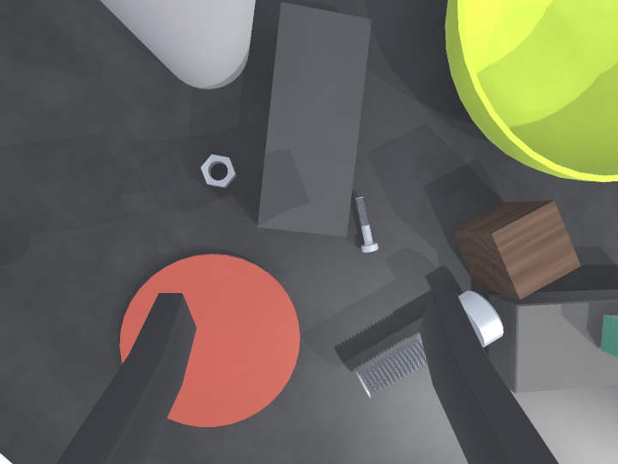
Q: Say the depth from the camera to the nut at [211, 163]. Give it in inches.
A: Estimated at 7.5 in.
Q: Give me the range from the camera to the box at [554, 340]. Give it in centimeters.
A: It's about 20.2 cm away.
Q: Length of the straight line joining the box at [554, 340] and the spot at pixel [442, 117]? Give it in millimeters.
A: Straight line: 145 mm.
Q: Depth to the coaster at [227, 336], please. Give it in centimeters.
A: Maybe 20.0 cm.
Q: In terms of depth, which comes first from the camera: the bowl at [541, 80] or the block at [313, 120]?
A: The block, by the look of it.
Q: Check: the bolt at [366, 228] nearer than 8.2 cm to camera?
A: no
